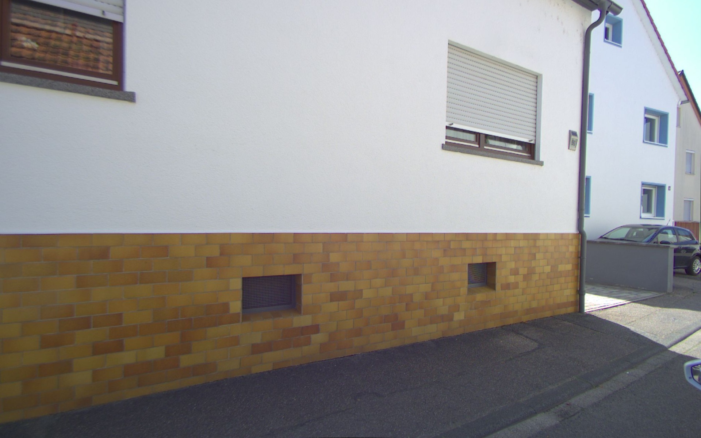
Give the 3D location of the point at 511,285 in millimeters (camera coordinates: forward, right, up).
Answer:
(5176, 2276, -880)

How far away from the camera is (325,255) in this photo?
3.66 m

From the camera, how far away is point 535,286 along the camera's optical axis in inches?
215

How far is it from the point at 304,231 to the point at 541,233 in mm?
3949

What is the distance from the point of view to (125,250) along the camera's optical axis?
278 centimetres

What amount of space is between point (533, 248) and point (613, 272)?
5.33 metres

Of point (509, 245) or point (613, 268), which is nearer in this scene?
point (509, 245)

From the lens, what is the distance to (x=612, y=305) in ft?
21.8

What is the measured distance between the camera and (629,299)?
7.14m

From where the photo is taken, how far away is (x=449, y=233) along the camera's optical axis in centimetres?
454

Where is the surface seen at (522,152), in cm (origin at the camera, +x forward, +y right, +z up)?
(553, 260, 102)

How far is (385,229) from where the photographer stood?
4.06 metres

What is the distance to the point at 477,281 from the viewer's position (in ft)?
16.6

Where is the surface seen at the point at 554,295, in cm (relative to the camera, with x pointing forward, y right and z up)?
(577, 324, -115)

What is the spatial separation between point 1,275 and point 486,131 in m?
5.19

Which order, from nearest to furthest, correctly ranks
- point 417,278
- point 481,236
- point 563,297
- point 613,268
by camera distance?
point 417,278
point 481,236
point 563,297
point 613,268

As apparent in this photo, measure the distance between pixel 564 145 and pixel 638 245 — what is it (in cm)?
446

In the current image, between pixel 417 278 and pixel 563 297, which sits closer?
pixel 417 278

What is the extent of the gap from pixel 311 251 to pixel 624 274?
890 centimetres

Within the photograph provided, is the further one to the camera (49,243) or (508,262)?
(508,262)

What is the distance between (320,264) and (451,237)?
1.85m

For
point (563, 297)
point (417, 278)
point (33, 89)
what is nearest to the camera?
point (33, 89)

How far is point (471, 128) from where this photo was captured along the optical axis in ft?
15.3
